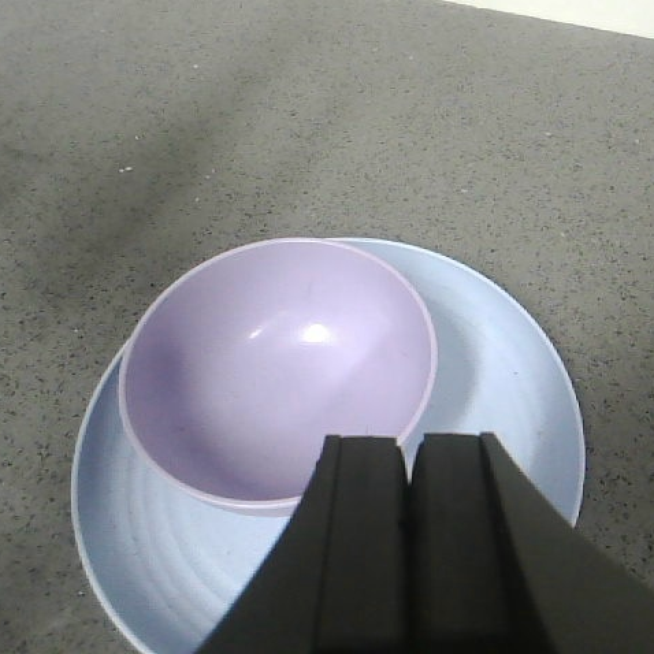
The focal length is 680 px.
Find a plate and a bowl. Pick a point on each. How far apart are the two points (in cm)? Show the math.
Plate: at (167, 558), depth ≈ 28.7 cm
Bowl: at (289, 342), depth ≈ 35.3 cm
Difference across the image ≈ 9.4 cm
Depth difference = 35.3 − 28.7 = 6.6 cm
Total distance = √(difference across the image² + depth difference²) = √(9.4² + 6.6²) = 11.5 cm
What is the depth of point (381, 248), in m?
0.370
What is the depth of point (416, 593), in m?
0.079
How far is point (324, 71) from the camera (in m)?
0.518
